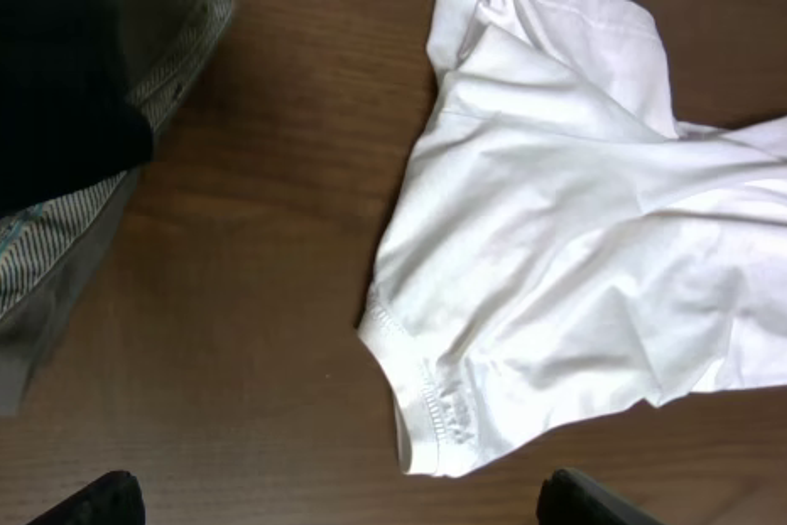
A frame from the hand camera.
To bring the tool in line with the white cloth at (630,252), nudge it right.
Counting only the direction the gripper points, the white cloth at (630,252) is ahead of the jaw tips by 11 inches.
